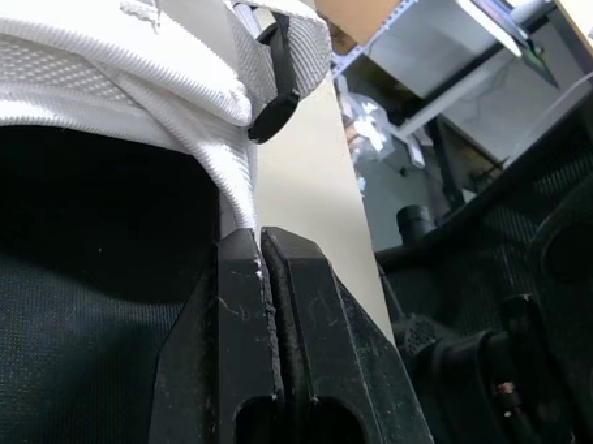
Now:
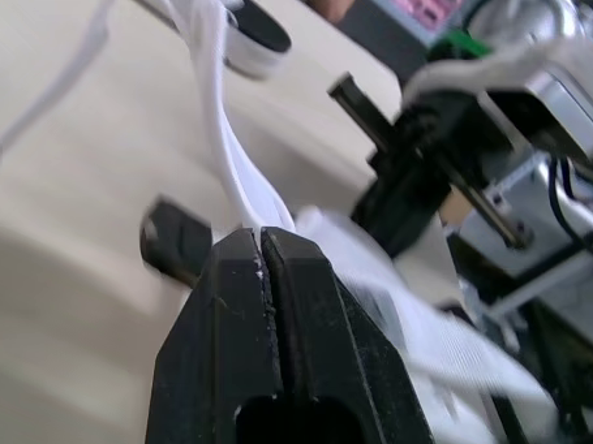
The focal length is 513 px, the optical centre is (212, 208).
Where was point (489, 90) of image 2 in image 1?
out of view
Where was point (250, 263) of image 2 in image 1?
on the gripper
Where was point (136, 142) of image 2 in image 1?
out of view
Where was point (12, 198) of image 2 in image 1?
out of view
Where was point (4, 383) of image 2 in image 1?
out of view
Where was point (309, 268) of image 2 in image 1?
on the gripper
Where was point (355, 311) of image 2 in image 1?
on the gripper
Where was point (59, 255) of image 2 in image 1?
out of view
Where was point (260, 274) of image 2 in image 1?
on the gripper
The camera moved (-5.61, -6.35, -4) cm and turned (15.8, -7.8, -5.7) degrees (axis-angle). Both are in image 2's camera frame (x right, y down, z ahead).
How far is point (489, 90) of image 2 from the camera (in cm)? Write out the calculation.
Same point in image 1: out of view, so can't triangulate
Depth by eye ≈ 21.4 cm
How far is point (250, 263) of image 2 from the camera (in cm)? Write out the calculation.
Same point in image 1: it moves with the camera, so can't triangulate
Depth by eye ≈ 7.6 cm
